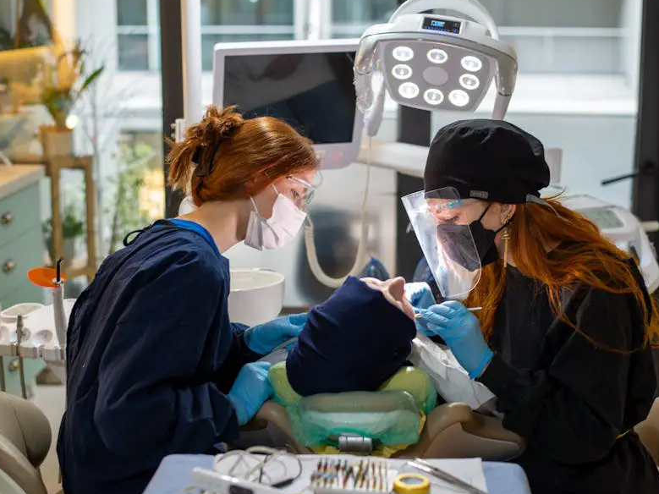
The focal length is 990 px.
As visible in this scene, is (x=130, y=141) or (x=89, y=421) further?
(x=130, y=141)

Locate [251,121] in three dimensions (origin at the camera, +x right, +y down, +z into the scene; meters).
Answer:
(-0.16, -0.25, 1.99)

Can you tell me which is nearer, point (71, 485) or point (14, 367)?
point (71, 485)

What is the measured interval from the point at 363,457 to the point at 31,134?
2.69 meters

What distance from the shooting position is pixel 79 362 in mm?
1795

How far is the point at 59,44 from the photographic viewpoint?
148 inches

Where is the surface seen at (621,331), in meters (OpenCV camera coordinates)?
(0.52, 0.15, 1.76)

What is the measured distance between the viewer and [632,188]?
3695 mm

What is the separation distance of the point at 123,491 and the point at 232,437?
0.22m

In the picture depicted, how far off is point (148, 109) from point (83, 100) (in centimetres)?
26

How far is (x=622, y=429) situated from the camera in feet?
5.99

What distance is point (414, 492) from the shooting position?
1.38 m

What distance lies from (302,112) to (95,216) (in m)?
1.44

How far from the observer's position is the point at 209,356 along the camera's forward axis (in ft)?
5.98

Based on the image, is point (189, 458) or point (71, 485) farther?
point (71, 485)

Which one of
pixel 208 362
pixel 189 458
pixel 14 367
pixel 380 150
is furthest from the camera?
pixel 14 367

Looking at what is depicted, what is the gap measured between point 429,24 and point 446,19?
0.12 feet

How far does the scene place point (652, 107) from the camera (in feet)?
11.7

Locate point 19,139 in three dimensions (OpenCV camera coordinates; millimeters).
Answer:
(-1189, -414, 3826)

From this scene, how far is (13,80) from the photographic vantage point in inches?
150

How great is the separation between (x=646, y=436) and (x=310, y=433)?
0.73 metres

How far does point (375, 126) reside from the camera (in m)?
2.52

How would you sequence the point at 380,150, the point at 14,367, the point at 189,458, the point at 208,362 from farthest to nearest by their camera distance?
the point at 14,367
the point at 380,150
the point at 208,362
the point at 189,458
